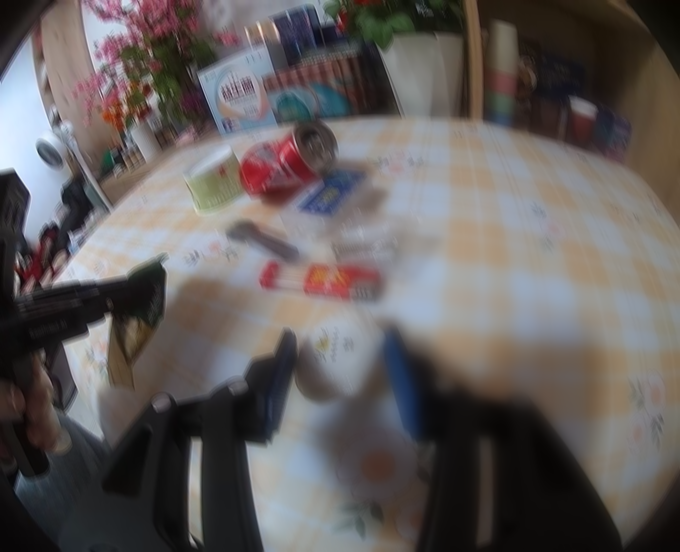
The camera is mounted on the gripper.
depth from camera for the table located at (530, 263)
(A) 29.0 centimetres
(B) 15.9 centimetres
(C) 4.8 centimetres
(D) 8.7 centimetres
B
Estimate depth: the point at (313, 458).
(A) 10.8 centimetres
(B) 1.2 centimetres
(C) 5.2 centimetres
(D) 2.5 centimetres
A
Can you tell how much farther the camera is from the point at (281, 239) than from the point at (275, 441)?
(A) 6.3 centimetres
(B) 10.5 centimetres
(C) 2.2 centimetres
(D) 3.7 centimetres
B
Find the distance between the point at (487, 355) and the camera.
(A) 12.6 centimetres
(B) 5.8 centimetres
A
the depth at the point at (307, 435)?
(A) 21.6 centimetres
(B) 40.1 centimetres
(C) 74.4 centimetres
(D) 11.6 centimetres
D
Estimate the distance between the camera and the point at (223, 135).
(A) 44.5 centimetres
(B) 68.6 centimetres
B
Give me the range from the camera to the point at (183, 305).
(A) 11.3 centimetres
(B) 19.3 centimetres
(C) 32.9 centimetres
B
